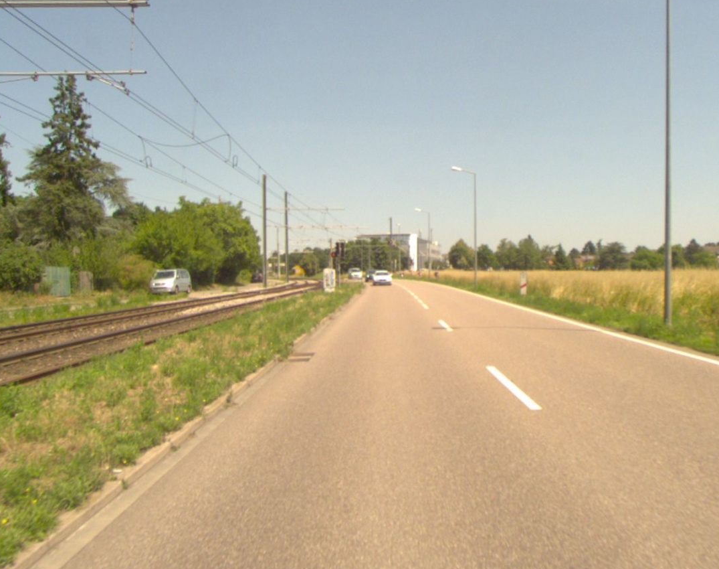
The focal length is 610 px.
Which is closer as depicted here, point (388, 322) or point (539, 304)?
point (388, 322)

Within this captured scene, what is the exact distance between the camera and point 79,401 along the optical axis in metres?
6.82

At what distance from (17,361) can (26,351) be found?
9.34ft

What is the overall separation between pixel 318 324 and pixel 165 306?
12616 mm

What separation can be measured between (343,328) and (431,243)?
56.4m

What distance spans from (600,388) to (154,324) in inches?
568

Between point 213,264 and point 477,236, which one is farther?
point 213,264

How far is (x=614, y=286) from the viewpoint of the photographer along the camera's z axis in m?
20.7

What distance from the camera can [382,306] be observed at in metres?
27.1

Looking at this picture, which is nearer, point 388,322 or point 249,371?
point 249,371

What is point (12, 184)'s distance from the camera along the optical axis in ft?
124

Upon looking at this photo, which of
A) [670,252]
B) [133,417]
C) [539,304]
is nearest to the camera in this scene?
[133,417]

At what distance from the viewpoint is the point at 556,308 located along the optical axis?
2126cm

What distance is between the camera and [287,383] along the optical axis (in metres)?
9.34

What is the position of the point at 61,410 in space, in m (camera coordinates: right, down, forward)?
(-3.10, 1.31, 6.54)

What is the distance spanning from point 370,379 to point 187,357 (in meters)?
3.02

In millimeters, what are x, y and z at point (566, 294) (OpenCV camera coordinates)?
(8639, 419, 24977)

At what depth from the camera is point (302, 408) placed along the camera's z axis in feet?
25.4

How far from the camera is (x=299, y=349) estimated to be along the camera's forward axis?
13329mm

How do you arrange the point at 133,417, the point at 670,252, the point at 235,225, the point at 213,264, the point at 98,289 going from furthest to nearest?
the point at 235,225 → the point at 213,264 → the point at 98,289 → the point at 670,252 → the point at 133,417

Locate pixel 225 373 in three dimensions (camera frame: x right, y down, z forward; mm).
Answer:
(-1814, 1206, 8402)

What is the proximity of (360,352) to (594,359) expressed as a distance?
4663 mm

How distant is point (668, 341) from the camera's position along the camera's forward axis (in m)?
12.2
